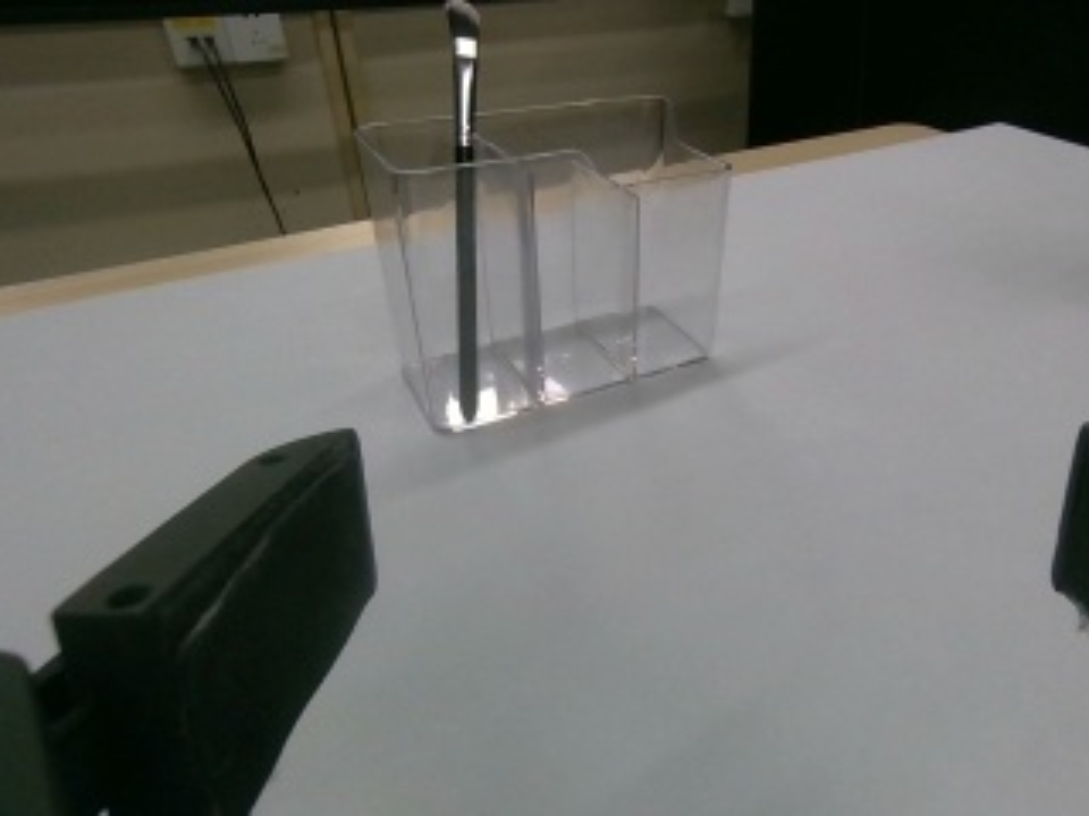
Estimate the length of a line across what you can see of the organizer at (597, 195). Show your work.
True span ≈ 11.3 cm
Edge pixels: (535, 111), (586, 392)
Span in the image = √((586 - 535)² + (392 - 111)²) = 286 px
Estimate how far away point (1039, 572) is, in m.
0.233
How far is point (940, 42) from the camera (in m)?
1.310
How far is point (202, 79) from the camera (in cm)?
123.1
